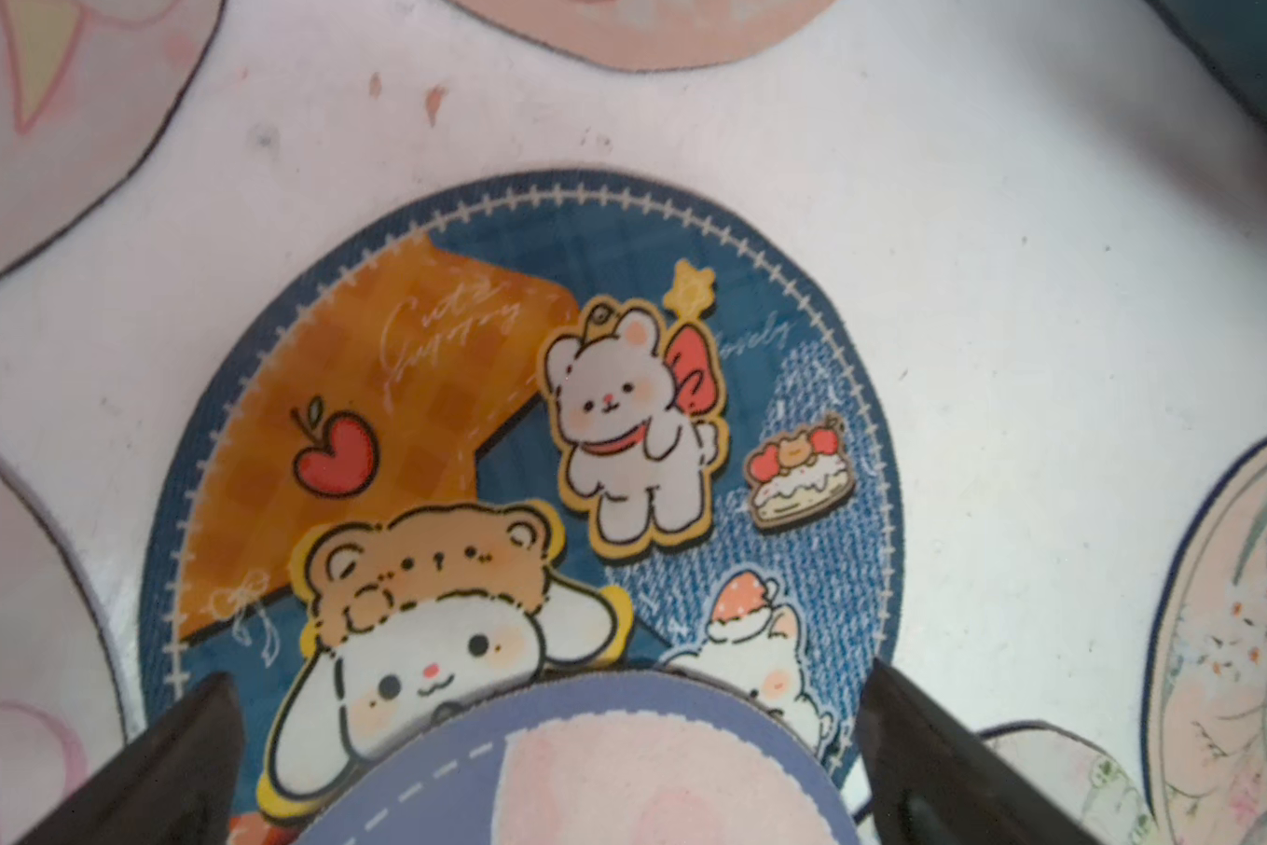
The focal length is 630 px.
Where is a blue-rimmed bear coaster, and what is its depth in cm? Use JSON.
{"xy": [535, 453], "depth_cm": 14.1}
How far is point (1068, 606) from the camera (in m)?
0.19
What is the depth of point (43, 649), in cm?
11.4
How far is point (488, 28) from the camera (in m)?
0.14
